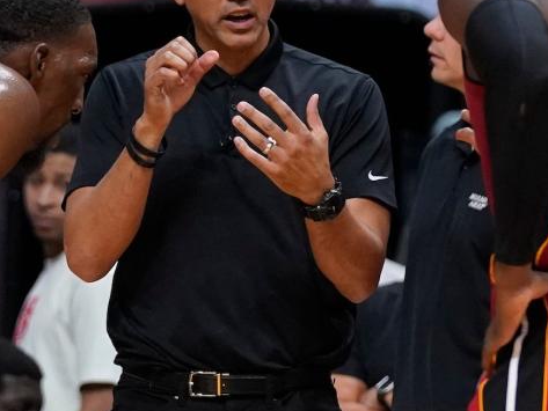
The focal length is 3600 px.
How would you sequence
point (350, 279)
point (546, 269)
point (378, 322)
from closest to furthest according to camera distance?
1. point (546, 269)
2. point (350, 279)
3. point (378, 322)

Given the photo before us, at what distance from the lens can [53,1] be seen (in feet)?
25.1

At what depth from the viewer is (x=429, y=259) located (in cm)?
875

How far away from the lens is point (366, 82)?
27.6 ft

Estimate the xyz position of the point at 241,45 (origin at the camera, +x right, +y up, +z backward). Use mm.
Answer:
(-75, 371, -8340)

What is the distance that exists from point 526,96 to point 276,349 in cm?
184

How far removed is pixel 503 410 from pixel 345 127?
70.6 inches

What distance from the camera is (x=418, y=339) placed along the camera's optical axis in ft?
28.5

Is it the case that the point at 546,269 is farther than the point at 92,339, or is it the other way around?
the point at 92,339

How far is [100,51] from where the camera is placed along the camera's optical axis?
18.2m

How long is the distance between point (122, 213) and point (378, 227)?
0.59m

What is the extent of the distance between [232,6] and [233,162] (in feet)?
1.27

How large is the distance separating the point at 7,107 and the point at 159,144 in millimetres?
1005

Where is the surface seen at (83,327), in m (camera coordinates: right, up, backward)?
(-0.61, -0.39, -11.54)

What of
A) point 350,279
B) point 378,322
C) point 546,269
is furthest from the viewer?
point 378,322

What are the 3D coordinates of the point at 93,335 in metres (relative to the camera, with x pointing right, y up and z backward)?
(-0.57, -0.41, -11.39)

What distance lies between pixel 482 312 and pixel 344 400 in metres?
2.04

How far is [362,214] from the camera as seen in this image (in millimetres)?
8090

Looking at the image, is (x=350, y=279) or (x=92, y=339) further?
(x=92, y=339)

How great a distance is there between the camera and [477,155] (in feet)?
28.9

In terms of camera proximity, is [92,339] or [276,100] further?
[92,339]

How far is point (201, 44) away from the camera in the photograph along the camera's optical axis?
8.57 m

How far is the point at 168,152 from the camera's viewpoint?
325 inches
